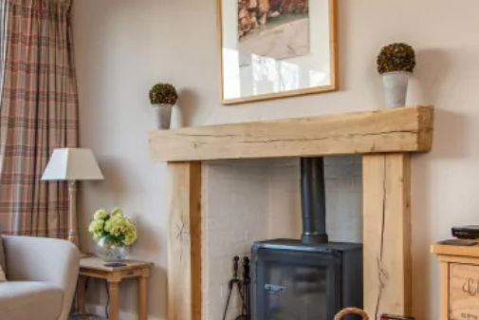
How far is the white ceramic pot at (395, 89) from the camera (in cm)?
246.3
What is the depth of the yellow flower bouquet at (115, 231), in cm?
343.4
